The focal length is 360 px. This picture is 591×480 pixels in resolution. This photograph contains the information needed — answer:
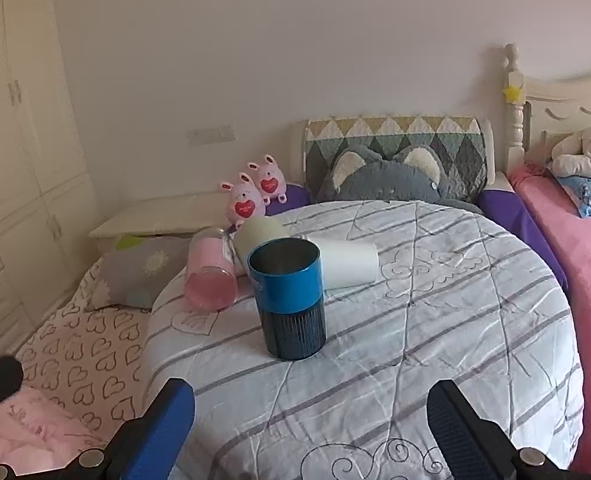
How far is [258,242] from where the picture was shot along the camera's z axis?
18.57 inches

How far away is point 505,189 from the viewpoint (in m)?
1.10

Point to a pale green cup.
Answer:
(256, 235)

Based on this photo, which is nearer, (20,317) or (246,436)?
(246,436)

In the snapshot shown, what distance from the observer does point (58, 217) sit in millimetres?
1805

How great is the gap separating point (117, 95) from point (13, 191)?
0.76 meters

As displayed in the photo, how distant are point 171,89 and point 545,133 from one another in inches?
66.03

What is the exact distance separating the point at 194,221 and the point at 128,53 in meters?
1.02

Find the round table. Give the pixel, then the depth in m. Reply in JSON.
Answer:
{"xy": [434, 334], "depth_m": 0.349}

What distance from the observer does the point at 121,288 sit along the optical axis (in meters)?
1.31

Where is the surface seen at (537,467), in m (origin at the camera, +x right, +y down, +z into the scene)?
(0.057, 0.051, 0.058)

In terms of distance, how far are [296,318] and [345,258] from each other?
0.434ft

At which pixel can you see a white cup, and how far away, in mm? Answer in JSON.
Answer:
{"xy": [348, 260], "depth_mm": 435}

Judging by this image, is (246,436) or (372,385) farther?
(372,385)

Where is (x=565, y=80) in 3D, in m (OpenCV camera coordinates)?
(1.036, -0.680, 1.041)

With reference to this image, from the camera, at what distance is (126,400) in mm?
878

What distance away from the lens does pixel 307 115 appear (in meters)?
1.49

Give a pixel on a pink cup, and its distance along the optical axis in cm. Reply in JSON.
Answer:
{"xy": [209, 269], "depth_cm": 43.2}

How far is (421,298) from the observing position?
413 millimetres

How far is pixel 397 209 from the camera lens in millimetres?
666

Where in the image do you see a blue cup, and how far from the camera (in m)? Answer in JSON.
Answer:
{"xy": [289, 296], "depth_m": 0.315}

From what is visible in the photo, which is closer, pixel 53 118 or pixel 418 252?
pixel 418 252
